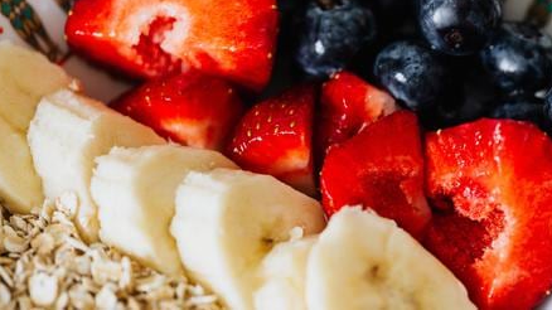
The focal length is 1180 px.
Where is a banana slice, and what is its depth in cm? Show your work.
Position in the image: (78, 148)
Opposite edges: (85, 97), (85, 240)
Apparent size = 240 - 97 = 143 px
Physical size ~ 2.5 cm
Distance = focal length * physical size / apparent size = 1180 * 2.5 / 143 = 20.6 cm
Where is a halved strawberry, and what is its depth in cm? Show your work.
Position in the image: (179, 20)
Opposite edges: (68, 18), (275, 20)
Apparent size = sqrt((275 - 68)**2 + (20 - 18)**2) = 207 px
Physical size ~ 3.9 cm
Distance = focal length * physical size / apparent size = 1180 * 3.9 / 207 = 22.2 cm
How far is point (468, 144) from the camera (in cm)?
20.5
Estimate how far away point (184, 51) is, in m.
0.222
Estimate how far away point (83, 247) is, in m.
0.197
